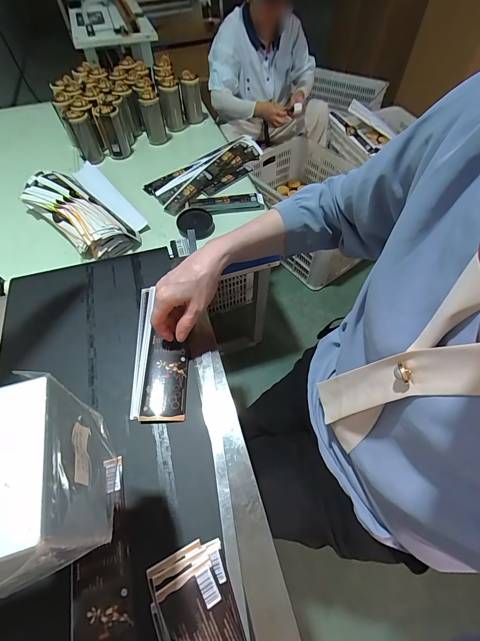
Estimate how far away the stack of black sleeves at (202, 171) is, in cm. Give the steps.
Edge pixels: (158, 201), (260, 149)
Physical size ≈ 34.8 cm
Size in the image = √((260 - 158)² + (201 - 149)²) = 114 px
Focal length ≈ 310 px
Depth = focal length · physical size / size in the image = 310 · 34.8 / 114 = 94.6 cm
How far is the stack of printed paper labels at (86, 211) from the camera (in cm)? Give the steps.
Edge pixels: (30, 177), (122, 255)
Physical size ≈ 30.6 cm
Size in the image = √((122 - 30)² + (255 - 177)²) = 121 px
Depth = focal length · physical size / size in the image = 310 · 30.6 / 121 = 78.4 cm
